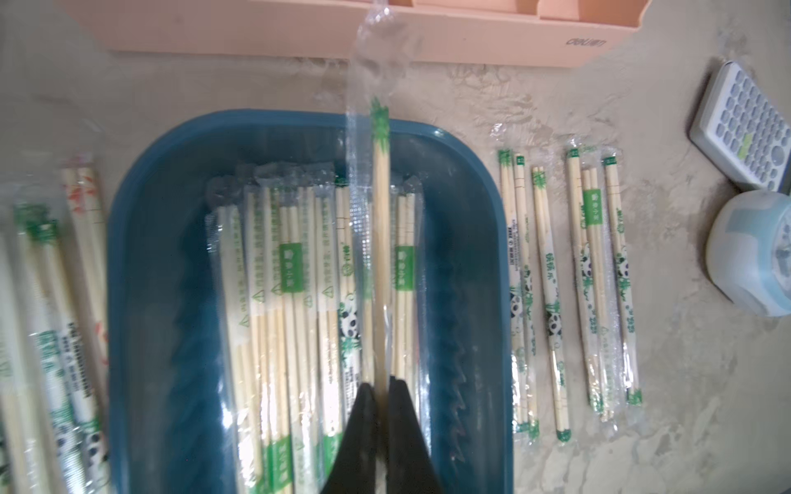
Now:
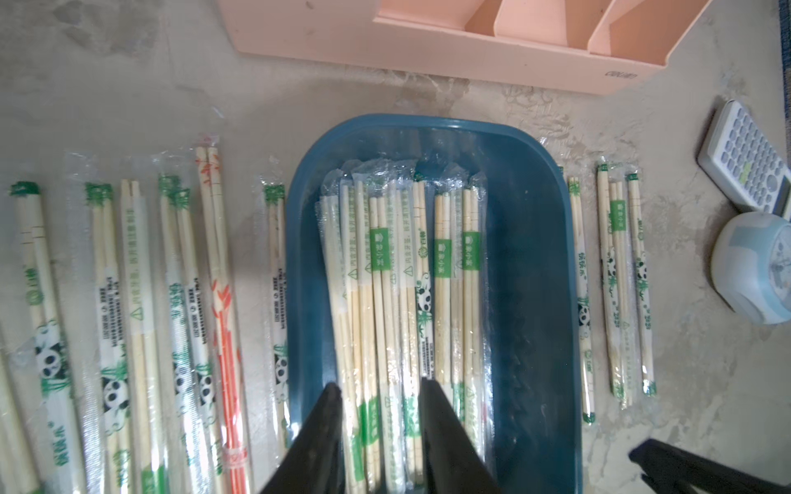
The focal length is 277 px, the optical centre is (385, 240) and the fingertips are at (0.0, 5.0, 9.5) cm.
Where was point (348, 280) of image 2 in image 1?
[252, 304]
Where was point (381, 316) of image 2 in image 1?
[293, 345]
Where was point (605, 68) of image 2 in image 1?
[564, 35]
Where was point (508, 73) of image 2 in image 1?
[443, 50]
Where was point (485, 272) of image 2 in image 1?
[422, 291]
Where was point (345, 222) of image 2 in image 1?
[249, 236]
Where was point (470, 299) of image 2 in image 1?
[404, 322]
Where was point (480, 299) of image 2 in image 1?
[415, 322]
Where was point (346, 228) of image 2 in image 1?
[250, 243]
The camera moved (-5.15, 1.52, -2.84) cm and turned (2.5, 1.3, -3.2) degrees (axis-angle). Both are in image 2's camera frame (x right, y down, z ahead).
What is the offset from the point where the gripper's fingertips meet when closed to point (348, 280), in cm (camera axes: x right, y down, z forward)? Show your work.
In image 1: (252, 304)
Lens distortion: small
Without the rotation = (252, 304) rotated by (-2.5, -1.3, 3.2) degrees = (239, 310)
Shift in x = 239 - 348 = -109 px
Pixels from centre = 239 - 385 = -146 px
Depth = (focal length * move right - pixels from centre * move ahead) / shift = (277 * (-5.15) - (-146) * (-2.84)) / (-109) = (-1426.55 - 414.64) / (-109) = -1841.19 / (-109) = 16.9 cm
Right of the camera = (x - centre x) * depth / focal length = (348 - 385) * 16.9 / 277 = -2.3 cm
Down from the camera = (y - centre y) * depth / focal length = (280 - 240) * 16.9 / 277 = 2.4 cm
Offset = (right, down, depth) - fingertips = (-2.3, 2.4, 16.9) - (0.0, 5.0, 9.5) = (-2.3, -2.6, 7.4) cm
If I closed now, would that point be between the fingertips? no
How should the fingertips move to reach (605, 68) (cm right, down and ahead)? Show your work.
In image 1: (564, 35)
Lens distortion: small
Without the rotation = (564, 35) rotated by (-2.5, -1.3, 3.2) degrees = (560, 65)
Shift in x = 560 - 605 = -45 px
Pixels from centre = 560 - 385 = 175 px
Depth = (focal length * move right - pixels from centre * move ahead) / shift = (277 * (-5.15) - 175 * (-2.84)) / (-45) = (-1426.55 - (-497)) / (-45) = -929.55 / (-45) = 20.7 cm
Right of the camera ≈ 16.6 cm
Down from the camera ≈ -12.1 cm
Offset = (right, down, depth) - fingertips = (16.6, -12.1, 20.7) - (0.0, 5.0, 9.5) = (16.6, -17.1, 11.2) cm
If I closed now, would that point be between the fingertips? no
